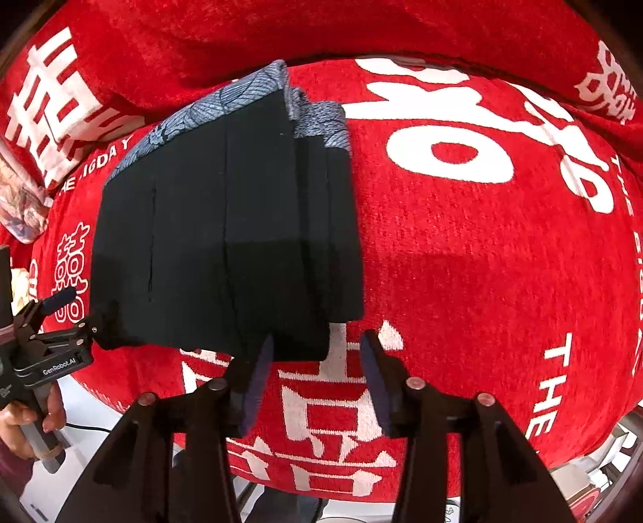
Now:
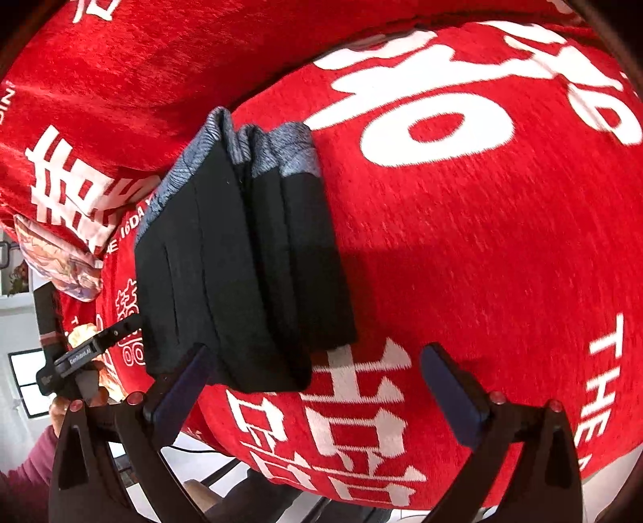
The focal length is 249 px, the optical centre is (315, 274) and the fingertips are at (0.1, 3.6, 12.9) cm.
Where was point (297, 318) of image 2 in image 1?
[328, 289]
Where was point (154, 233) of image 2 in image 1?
[143, 170]
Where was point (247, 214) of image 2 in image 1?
[296, 171]
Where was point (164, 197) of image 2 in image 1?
[174, 130]
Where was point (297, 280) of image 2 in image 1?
[332, 250]
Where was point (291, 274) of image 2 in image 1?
[329, 243]
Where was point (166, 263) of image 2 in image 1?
[151, 207]
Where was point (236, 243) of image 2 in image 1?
[282, 199]
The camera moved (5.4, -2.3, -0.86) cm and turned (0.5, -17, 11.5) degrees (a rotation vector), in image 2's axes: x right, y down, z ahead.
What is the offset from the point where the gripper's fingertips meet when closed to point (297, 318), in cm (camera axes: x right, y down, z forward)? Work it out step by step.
Match in image 1: (328, 289)
Lens distortion: small
With the camera's turn undone = (328, 289) rotated by (-0.5, 17, -11.5) degrees = (408, 281)
Parallax in x = 408 − 297 = 111 px
Pixels from centre = 408 − 315 = 93 px
Depth = (focal length × move right − pixels from centre × move ahead) ÷ parallax = (249 × 5.4 − 93 × (-0.86)) ÷ 111 = (1344.6 − (-79.98)) ÷ 111 = 1424.58 ÷ 111 = 12.8 cm
Right of the camera = (x − centre x) × depth ÷ focal length = (297 − 315) × 12.8 ÷ 249 = -0.9 cm
Down from the camera = (y − centre y) × depth ÷ focal length = (318 − 274) × 12.8 ÷ 249 = 2.3 cm
From the fingertips = (right, down, depth) − fingertips = (-0.9, 2.3, 12.8) − (0.1, 3.6, 12.9) = (-1.0, -1.3, -0.1) cm
If I closed now, would that point be between the fingertips? maybe
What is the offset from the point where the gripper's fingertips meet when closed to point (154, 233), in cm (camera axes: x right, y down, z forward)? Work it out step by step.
Match in image 1: (143, 170)
Lens distortion: too large to triangulate
Depth ≈ 20.9 cm
Right of the camera ≈ -16.1 cm
Down from the camera ≈ -4.1 cm
From the fingertips = (right, down, depth) − fingertips = (-16.1, -4.1, 20.9) − (0.1, 3.6, 12.9) = (-16.2, -7.7, 8.0) cm
If I closed now, would that point be between the fingertips? no
